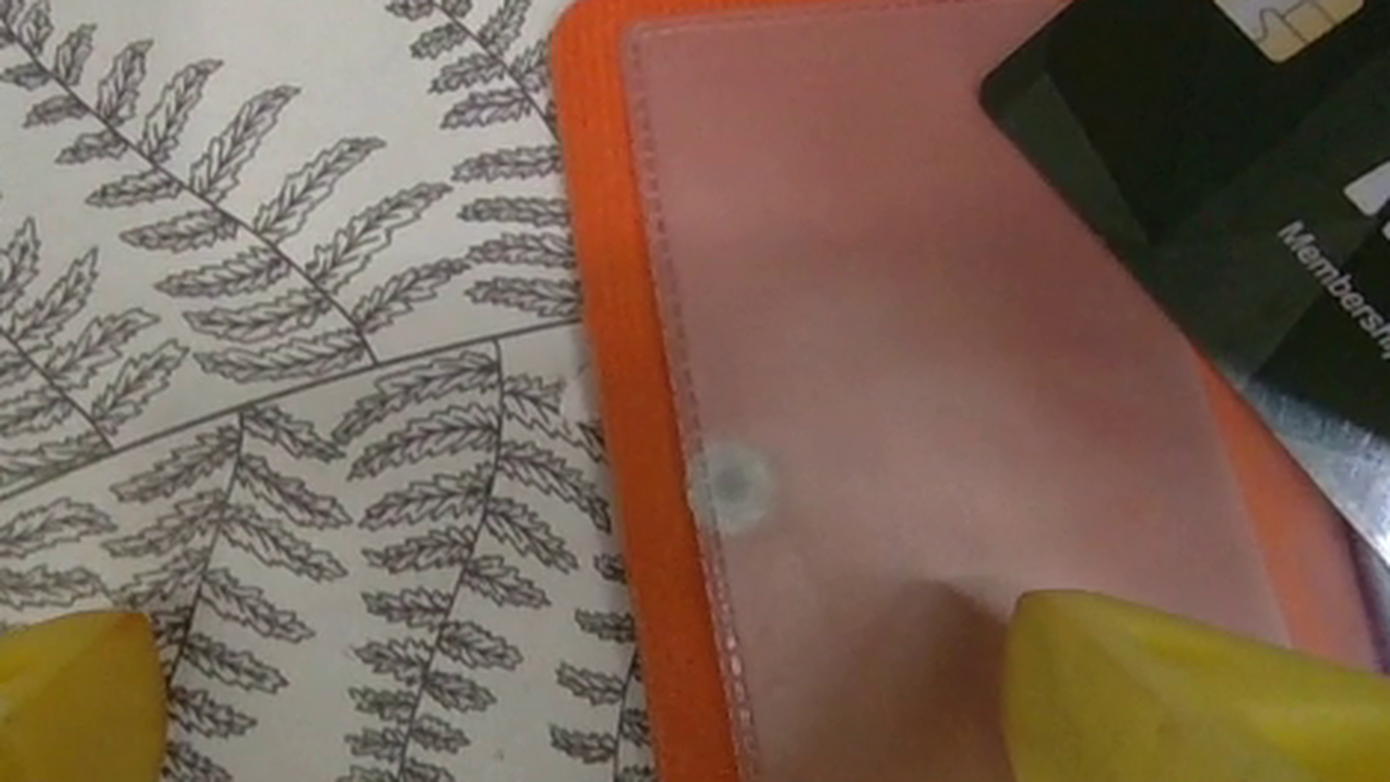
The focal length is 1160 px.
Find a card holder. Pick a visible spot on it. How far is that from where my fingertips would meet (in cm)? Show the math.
Where the fingertips would meet: at (583, 658), depth ≈ 9.4 cm
Card holder: at (938, 413), depth ≈ 11.2 cm
Ahead = object depth - fingertip depth = 11.2 - 9.4 = 1.8 cm
Right of the fingertips ≈ 3.5 cm
Down from the fingertips ≈ -1.7 cm
Distance = √(ahead² + right² + down²) = √(1.8² + 3.5² + (-1.7)²) = 4.3 cm
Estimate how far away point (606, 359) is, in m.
0.110
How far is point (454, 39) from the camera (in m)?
0.117
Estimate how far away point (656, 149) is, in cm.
11.6
